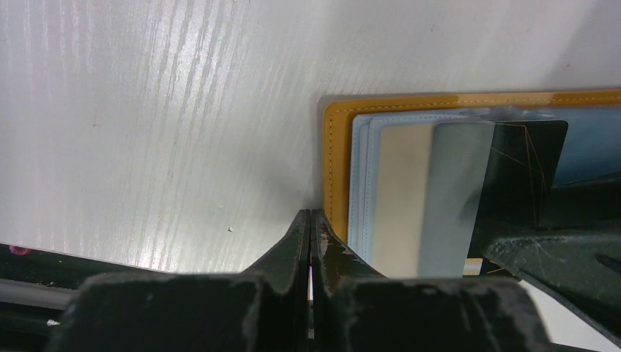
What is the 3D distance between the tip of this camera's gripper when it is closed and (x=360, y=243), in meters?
0.029

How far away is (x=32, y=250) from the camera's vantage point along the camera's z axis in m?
0.141

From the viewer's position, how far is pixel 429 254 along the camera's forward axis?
160mm

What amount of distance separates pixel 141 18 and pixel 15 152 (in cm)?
7.4

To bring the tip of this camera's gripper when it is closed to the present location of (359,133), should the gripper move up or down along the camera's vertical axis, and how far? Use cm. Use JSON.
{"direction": "up", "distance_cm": 3.7}

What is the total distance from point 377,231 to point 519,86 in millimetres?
90

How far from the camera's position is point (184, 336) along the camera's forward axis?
1.15 inches

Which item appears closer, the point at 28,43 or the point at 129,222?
the point at 28,43

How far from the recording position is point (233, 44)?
116 millimetres

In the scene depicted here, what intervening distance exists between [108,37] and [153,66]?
0.054 feet

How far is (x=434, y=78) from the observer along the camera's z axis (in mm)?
130

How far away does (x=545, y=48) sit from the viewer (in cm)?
13.0

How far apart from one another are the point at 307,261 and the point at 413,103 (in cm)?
8.1

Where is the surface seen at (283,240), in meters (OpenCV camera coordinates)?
(-0.010, 0.020, 0.102)

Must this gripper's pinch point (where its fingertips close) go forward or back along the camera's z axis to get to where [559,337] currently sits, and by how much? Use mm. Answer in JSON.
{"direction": "forward", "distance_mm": 65}

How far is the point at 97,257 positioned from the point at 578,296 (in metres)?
0.203

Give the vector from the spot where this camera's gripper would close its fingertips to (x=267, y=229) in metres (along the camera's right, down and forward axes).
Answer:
(-0.021, 0.006, 0.001)

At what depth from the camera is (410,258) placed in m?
0.161

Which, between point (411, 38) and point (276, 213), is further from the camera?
point (276, 213)

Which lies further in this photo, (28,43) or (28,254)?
(28,254)

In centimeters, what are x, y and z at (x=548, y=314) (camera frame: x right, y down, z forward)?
(15.1, 8.9, 20.3)

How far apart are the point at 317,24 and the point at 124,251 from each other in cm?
13.1

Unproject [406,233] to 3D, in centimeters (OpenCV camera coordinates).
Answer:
(4.5, 2.8, 15.5)

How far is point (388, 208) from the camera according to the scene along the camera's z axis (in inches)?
5.86

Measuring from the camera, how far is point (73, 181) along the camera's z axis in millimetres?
130
